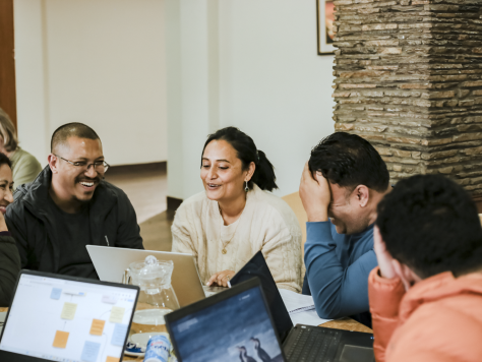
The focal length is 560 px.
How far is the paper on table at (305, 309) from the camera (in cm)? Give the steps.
Endpoints: (279, 289), (331, 320)
Real span: about 19.8 cm
Span in pixels = sqrt((331 - 279)^2 + (320 - 289)^2) = 61 px
Distance = focal length * real span / span in pixels = 560 * 19.8 / 61 = 181.8 cm
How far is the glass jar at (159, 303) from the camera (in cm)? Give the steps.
Endpoints: (146, 257), (146, 346)
Real span: about 23.1 cm
Span in pixels = 346 - 257 = 89 px
Distance = focal length * real span / span in pixels = 560 * 23.1 / 89 = 145.3 cm
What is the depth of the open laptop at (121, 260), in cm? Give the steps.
Endpoints: (95, 270), (200, 281)
Real span: about 30.6 cm
Span in pixels = sqrt((200 - 95)^2 + (281 - 270)^2) = 106 px
Distance = focal length * real span / span in pixels = 560 * 30.6 / 106 = 161.7 cm
